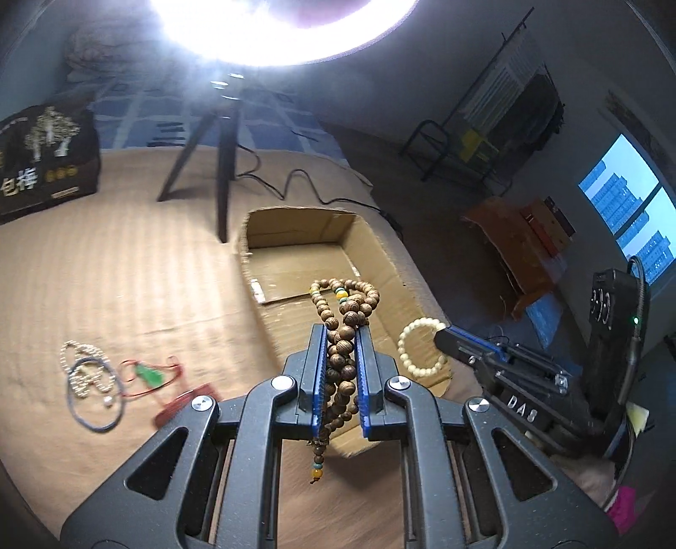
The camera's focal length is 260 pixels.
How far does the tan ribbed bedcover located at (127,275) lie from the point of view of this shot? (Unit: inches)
8.7 inches
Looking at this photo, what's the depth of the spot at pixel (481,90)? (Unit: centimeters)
128.1 centimeters
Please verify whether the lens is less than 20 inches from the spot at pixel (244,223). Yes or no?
yes
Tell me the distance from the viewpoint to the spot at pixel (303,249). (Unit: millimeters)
356 millimeters
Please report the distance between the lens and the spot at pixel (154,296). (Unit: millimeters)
226 millimeters
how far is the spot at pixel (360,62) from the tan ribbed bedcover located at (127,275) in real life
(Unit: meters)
1.727 meters
